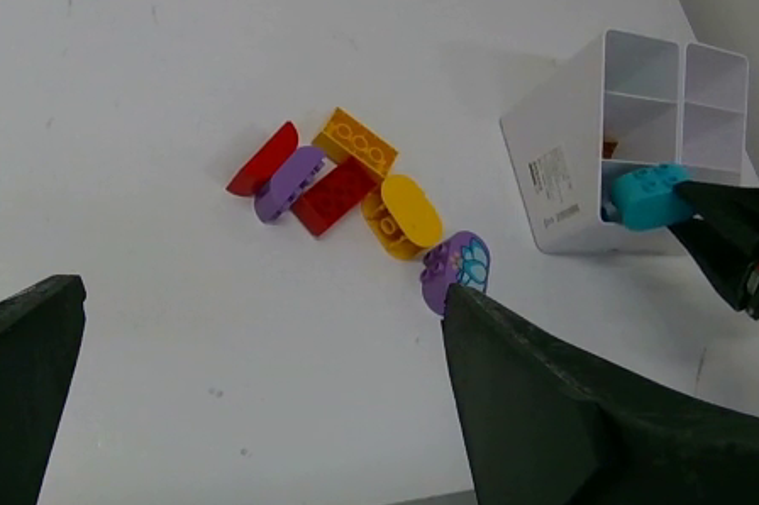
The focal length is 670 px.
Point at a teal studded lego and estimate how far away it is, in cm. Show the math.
Position in the image: (646, 199)
Endpoints: (646, 169), (658, 227)
Size in the image = √((658 - 646)² + (227 - 169)²) = 59 px
Physical size ≈ 4.8 cm
Distance from the camera = focal length × physical size / size in the image = 670 × 4.8 / 59 = 54.5 cm
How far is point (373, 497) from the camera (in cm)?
44.0
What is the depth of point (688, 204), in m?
0.507
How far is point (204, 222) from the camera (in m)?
0.469
